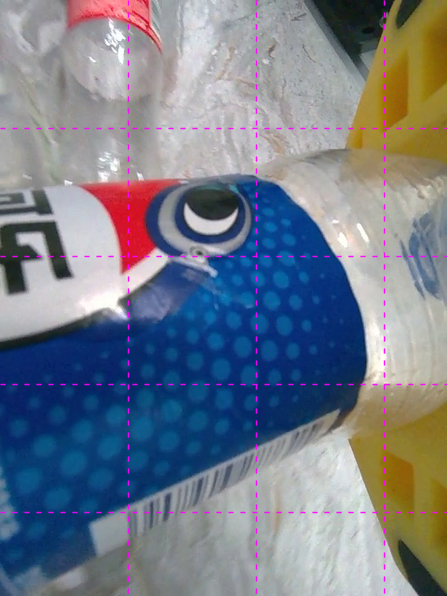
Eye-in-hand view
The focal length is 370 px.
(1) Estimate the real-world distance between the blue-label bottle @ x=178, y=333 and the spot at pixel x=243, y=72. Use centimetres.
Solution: Approx. 28.9 cm.
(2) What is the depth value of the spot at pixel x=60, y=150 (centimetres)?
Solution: Approx. 25.6 cm.
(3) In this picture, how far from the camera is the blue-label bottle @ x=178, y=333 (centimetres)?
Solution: Approx. 5.0 cm.
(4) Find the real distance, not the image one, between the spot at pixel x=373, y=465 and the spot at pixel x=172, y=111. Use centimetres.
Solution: Approx. 26.6 cm.
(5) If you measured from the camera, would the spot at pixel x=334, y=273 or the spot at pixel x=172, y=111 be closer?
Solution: The spot at pixel x=334, y=273.
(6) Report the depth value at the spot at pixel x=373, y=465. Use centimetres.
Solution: Approx. 7.2 cm.
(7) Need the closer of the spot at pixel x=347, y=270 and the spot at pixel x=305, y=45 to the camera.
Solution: The spot at pixel x=347, y=270.
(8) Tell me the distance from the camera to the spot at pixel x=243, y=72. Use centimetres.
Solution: Approx. 27.9 cm.
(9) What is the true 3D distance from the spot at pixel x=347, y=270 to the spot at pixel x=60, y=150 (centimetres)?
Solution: Approx. 25.8 cm.
